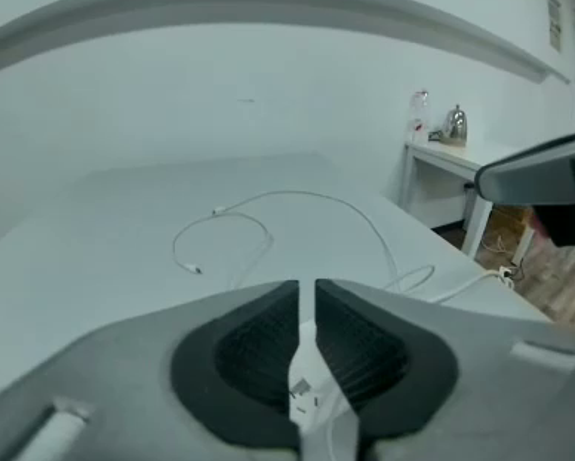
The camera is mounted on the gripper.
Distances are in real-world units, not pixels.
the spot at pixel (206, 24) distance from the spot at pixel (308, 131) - 26 in
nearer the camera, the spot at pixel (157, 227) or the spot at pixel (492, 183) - the spot at pixel (492, 183)
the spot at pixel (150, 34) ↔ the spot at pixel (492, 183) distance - 47 in
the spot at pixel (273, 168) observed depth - 30 in
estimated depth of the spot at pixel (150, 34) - 25 in
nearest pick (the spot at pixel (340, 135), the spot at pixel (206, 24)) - the spot at pixel (206, 24)
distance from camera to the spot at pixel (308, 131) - 39 in
